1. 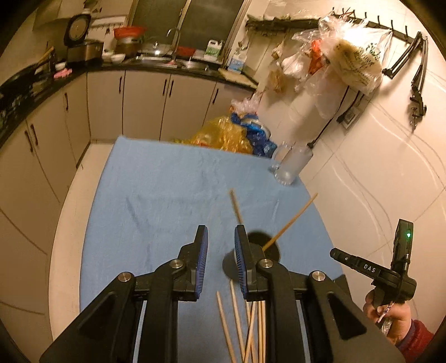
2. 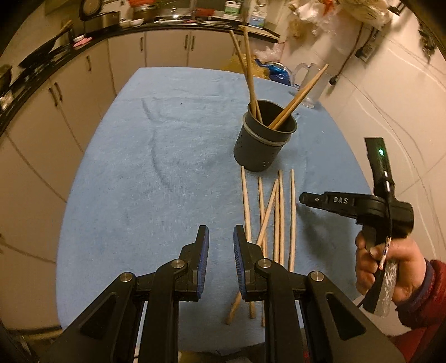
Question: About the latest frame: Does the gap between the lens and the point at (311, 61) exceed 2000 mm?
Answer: nope

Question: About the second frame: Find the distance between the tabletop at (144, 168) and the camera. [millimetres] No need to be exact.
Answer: 259 mm

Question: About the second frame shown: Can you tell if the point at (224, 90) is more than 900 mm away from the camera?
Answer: nope

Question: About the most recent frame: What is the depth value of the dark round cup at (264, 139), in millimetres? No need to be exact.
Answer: 232 mm

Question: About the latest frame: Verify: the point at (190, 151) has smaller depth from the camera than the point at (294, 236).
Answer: nope

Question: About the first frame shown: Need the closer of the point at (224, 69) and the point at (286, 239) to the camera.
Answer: the point at (286, 239)

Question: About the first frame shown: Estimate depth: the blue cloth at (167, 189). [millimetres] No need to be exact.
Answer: 414 mm

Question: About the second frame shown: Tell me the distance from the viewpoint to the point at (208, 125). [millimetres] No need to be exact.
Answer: 337 mm

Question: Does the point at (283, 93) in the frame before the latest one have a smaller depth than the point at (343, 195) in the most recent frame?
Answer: nope

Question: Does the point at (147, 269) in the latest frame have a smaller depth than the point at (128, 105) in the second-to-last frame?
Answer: yep

